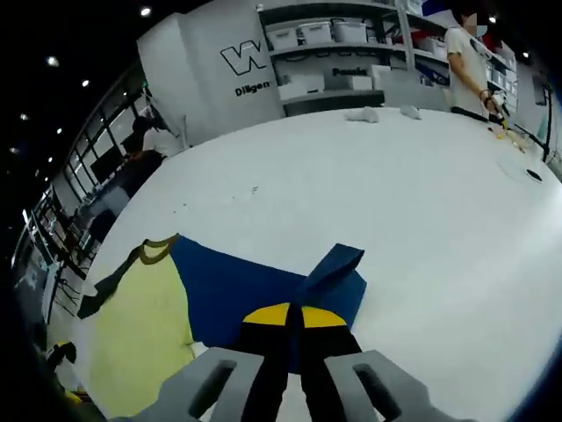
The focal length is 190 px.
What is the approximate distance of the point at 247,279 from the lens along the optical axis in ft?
0.768

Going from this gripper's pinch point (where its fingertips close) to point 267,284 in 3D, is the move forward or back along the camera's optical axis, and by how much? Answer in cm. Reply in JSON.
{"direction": "forward", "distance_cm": 9.6}

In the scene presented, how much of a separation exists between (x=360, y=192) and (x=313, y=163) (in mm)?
153

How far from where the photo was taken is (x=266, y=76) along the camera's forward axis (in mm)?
1814

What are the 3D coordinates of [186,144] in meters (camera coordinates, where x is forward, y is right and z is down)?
(1.644, -1.126, -0.813)

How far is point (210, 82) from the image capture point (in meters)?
1.762

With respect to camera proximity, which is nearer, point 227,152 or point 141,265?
point 141,265

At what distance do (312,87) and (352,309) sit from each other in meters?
2.106

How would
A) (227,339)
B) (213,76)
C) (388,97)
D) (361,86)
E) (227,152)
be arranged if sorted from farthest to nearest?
(213,76) → (361,86) → (388,97) → (227,152) → (227,339)

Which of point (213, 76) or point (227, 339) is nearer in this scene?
point (227, 339)

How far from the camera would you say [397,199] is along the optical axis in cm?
27.6

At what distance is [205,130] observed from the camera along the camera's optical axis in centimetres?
206.9

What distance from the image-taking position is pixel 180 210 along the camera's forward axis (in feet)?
1.339

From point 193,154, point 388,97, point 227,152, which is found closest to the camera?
point 227,152

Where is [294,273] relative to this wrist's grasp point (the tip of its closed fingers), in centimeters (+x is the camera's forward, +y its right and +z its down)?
(9.9, -0.7, 1.2)

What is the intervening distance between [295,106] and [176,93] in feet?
5.113

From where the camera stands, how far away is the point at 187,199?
17.30 inches

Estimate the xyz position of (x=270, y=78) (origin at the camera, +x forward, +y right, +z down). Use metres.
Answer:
(1.837, -0.261, -1.790)

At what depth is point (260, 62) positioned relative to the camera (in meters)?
1.668

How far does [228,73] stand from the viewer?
5.654ft

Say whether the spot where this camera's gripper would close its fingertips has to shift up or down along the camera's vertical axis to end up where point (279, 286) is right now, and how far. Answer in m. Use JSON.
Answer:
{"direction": "down", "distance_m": 0.026}

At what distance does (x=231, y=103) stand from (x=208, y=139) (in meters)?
0.584

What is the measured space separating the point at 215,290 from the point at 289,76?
214.8cm

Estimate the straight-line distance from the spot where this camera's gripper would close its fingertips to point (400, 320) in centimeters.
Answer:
11.9

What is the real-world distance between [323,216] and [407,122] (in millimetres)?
587

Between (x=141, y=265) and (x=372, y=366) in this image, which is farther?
(x=141, y=265)

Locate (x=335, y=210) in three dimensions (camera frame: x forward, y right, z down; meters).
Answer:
(0.290, 0.069, -0.015)
